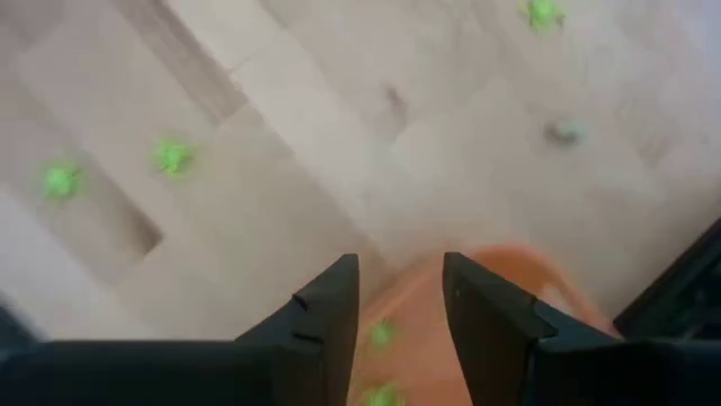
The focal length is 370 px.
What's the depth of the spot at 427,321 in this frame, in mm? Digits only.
248
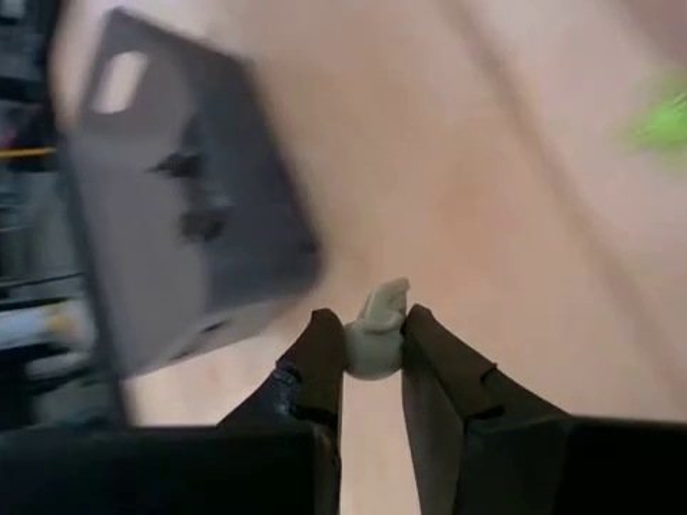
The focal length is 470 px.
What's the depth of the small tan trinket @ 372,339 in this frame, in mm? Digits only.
95
